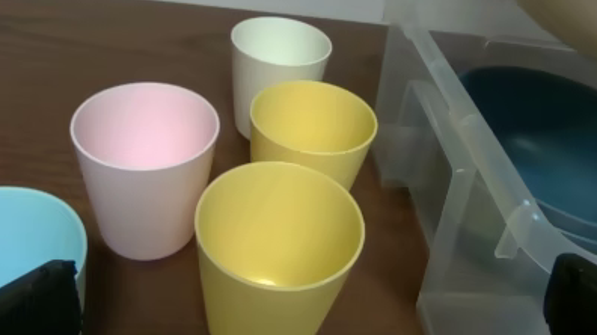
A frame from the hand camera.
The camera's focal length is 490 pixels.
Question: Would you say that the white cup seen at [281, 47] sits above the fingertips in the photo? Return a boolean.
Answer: true

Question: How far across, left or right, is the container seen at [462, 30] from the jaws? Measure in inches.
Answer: right by 4.9 in

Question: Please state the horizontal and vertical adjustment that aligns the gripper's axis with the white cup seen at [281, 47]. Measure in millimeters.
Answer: left by 18 mm, down by 55 mm

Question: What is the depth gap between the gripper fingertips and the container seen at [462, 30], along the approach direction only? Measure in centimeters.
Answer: 30.3 cm

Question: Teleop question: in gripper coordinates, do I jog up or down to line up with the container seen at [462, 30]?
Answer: down

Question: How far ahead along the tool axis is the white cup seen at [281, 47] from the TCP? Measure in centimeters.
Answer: 30.1 cm

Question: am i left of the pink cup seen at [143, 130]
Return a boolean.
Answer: false

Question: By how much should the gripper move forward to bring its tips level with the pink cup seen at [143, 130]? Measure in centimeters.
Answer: 18.9 cm

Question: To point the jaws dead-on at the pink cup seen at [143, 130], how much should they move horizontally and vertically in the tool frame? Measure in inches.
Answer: left by 3.8 in, down by 2.7 in

